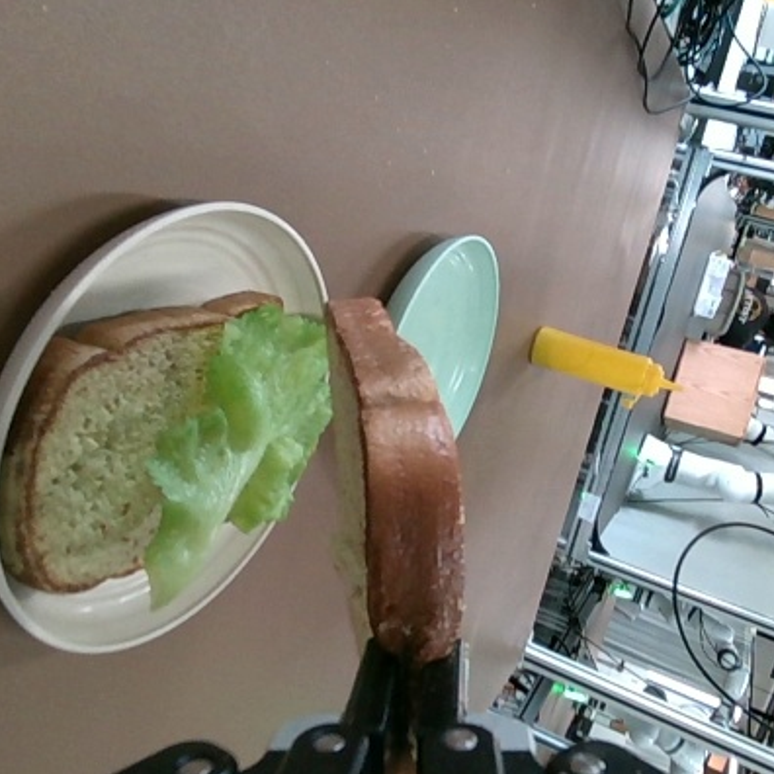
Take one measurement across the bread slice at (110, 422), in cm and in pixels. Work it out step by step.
True span ~ 11.6 cm
Edges: (27, 584), (169, 310)
Apparent span = sqrt((169 - 27)**2 + (584 - 310)**2) = 309 px
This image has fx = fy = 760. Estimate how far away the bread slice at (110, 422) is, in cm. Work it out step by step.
Distance from the camera = focal length * true span / apparent span = 760 * 11.6 / 309 = 28.5 cm
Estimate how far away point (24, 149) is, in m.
0.24
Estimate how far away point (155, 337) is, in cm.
29.5
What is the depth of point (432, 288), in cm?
55.6
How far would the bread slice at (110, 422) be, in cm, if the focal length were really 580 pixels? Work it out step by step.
Distance from the camera = focal length * true span / apparent span = 580 * 11.6 / 309 = 21.8 cm
